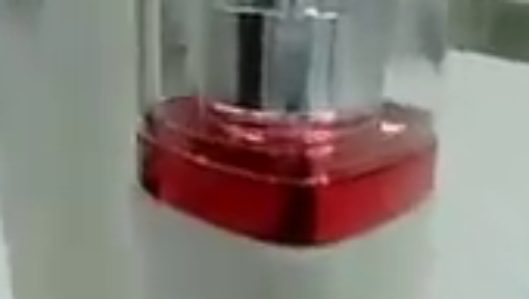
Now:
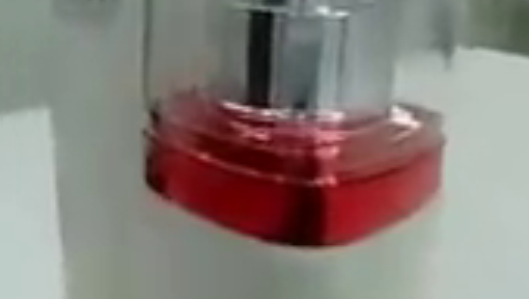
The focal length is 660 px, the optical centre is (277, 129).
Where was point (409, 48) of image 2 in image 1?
moved
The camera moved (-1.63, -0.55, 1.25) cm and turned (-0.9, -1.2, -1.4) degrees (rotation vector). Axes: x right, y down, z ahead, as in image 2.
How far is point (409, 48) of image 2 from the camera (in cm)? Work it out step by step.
Match in image 1: it moved, so can't triangulate
Estimated depth ≈ 8.1 cm
